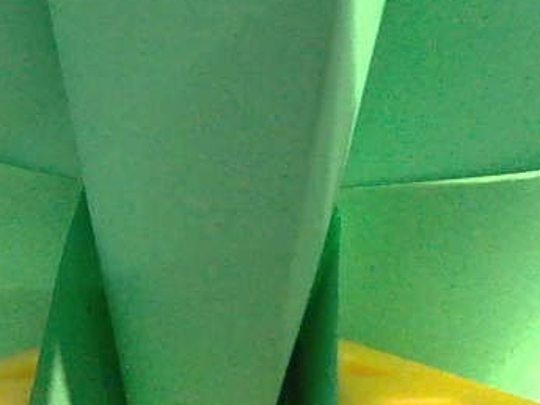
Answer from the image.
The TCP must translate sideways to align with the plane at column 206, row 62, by 0.1 cm right.
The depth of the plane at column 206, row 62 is 5.4 cm.
